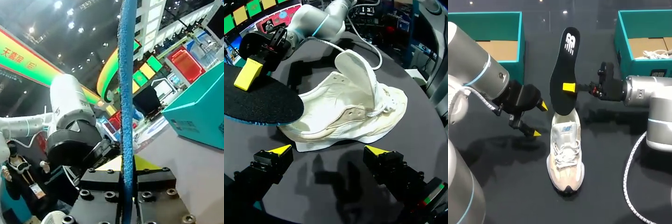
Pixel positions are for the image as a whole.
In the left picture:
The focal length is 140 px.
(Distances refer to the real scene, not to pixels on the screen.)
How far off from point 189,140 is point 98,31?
6.890 meters

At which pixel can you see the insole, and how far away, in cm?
(127,88), 7.3 cm

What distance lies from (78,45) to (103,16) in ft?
6.041

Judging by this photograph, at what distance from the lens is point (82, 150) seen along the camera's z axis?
216mm

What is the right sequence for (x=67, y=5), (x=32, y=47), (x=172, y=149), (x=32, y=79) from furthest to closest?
(x=32, y=79) → (x=32, y=47) → (x=67, y=5) → (x=172, y=149)

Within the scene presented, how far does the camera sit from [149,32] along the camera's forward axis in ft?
23.303

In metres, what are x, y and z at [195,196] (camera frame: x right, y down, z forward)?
(0.155, 0.169, 0.191)

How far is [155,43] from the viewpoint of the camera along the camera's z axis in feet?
24.775

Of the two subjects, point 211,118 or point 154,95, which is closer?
point 211,118

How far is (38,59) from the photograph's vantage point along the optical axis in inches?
208.07

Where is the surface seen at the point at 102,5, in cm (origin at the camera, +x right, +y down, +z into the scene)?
(-57.2, -465.0, 462.2)

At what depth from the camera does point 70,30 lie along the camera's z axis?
5070 millimetres

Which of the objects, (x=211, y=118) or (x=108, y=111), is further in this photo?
(x=108, y=111)

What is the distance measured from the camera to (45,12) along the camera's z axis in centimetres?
368.9

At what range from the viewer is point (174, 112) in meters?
0.406

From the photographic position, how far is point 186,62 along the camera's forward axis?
6364 mm

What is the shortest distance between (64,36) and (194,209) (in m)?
6.569

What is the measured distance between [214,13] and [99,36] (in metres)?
5.929
